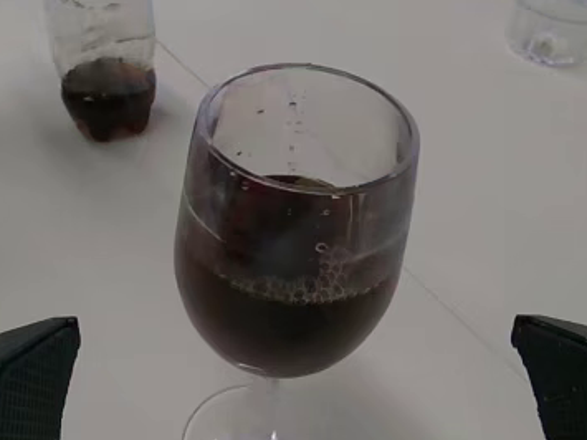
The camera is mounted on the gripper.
At what distance from the camera does the bottle appear? Use metres. Format: JSON Answer: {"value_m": 0.400}
Can you estimate how wide the drink at 109,93 actually is? Use metres. Format: JSON Answer: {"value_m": 0.059}
Estimate the real-world distance between the bottle at 101,25 and the drink at 109,93. Use metres. Format: JSON Answer: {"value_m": 0.044}
